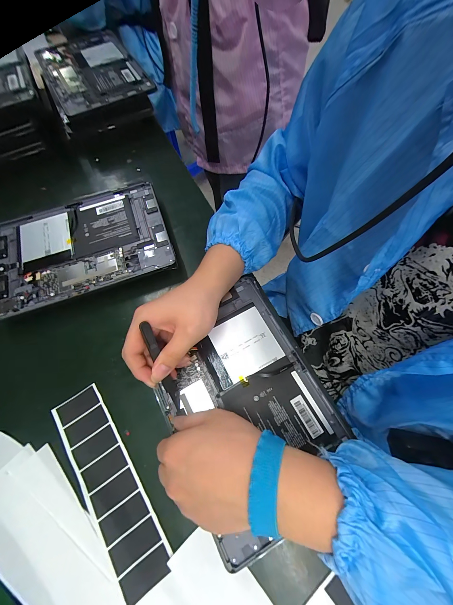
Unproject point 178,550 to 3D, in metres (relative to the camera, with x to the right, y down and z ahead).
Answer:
(-0.049, 0.256, 0.236)

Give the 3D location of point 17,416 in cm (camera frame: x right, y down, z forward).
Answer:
(-25.5, 13.9, 27.9)

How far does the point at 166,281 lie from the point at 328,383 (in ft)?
1.04

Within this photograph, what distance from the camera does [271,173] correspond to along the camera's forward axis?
310 millimetres

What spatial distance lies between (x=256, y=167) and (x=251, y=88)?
25.1 cm

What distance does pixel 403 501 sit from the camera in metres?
0.14

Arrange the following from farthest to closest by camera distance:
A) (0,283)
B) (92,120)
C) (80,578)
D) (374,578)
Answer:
(92,120)
(0,283)
(80,578)
(374,578)

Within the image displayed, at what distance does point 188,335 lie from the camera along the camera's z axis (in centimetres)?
22.2

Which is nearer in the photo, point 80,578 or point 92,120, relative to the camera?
point 80,578

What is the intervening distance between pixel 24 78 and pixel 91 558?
0.70 meters

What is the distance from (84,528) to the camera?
0.24m

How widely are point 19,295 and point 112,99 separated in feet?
1.28

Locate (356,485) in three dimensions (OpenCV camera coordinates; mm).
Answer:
(86, 121, 151)

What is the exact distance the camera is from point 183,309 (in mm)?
229

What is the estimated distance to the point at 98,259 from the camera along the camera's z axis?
0.34 meters

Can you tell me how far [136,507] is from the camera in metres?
0.25

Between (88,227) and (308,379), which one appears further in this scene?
(88,227)

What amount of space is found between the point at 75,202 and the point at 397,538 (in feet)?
1.71

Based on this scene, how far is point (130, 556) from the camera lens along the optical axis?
9.29 inches

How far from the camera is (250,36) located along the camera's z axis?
38.1 centimetres

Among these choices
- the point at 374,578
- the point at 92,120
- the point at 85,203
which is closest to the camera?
the point at 374,578

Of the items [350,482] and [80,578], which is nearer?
[350,482]

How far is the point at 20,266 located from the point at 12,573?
35.4 centimetres
